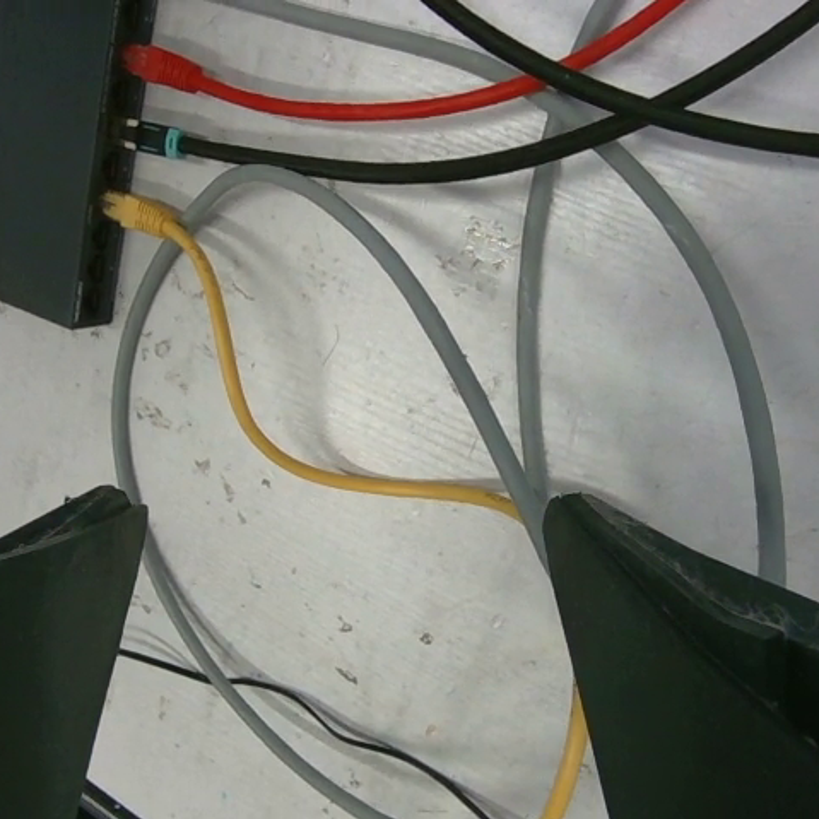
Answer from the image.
Which way, left or right, should you tell someone standing behind the camera and facing the same way to turn so the red plug near <166, 69> is straight ahead? -> left
If the gripper was sweeping rightward in the camera view to line up with the yellow plug near <135, 212> and stopped now, which describes its error, overshot or stopped short? -> overshot
